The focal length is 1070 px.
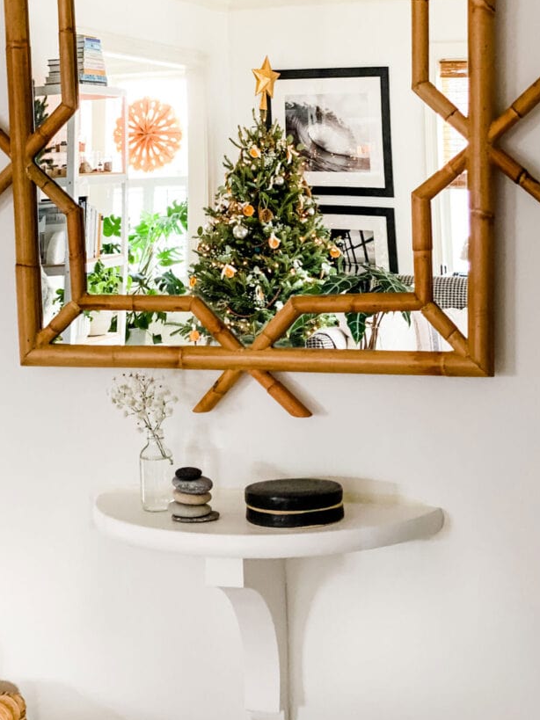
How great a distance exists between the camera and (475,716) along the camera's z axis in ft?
5.19

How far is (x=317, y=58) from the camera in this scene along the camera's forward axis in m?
1.53

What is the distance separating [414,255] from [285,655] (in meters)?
0.65

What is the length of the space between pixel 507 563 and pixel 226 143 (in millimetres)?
740

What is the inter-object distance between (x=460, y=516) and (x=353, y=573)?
20 centimetres

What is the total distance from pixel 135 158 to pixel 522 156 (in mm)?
588

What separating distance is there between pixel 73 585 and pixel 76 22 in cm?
92

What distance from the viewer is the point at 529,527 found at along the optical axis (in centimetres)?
152

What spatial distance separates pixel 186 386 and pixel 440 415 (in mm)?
411

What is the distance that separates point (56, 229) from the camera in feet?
5.64

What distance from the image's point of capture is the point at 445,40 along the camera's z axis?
1.47 metres

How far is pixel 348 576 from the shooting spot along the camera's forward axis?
1645 mm

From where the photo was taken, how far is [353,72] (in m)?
1.51

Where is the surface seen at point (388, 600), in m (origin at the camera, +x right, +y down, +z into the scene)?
(0.18, 0.36, 1.62)

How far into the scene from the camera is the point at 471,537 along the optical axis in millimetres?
1559

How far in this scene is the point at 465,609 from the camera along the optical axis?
157 cm

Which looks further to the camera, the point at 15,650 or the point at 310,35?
the point at 15,650

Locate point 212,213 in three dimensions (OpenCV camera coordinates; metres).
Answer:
(-0.09, -0.22, 1.60)

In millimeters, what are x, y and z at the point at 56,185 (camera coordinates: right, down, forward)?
(-338, -278, 1689)

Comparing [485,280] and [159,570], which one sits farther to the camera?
[159,570]
